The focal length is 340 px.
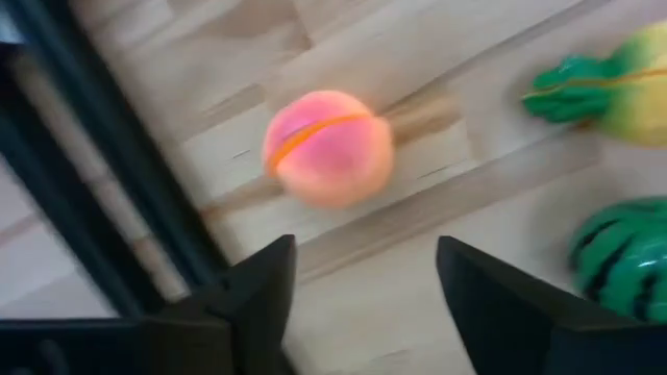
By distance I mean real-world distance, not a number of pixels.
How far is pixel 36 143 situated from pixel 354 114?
0.184 metres

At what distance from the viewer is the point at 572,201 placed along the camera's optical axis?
0.549ft

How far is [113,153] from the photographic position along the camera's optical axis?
17.3cm

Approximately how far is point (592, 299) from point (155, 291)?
24.0 centimetres

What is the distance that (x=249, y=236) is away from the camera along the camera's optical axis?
201mm

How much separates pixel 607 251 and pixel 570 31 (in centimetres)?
9.6

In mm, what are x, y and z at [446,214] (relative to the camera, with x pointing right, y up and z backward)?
(58, -13, -179)

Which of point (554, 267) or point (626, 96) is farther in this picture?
point (554, 267)

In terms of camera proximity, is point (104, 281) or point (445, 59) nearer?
point (445, 59)

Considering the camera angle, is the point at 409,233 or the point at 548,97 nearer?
the point at 548,97

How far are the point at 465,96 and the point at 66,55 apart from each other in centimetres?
19.5

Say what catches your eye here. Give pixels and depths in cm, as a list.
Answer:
- pink peach [328,147]: 13.4 cm

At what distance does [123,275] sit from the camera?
20.6 centimetres

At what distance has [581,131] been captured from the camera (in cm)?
15.8

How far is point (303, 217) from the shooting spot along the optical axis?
0.192 meters

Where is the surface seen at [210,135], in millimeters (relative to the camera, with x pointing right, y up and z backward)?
(-70, 30, -186)

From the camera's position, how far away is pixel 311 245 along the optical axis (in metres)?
0.196

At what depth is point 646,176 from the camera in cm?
15.9
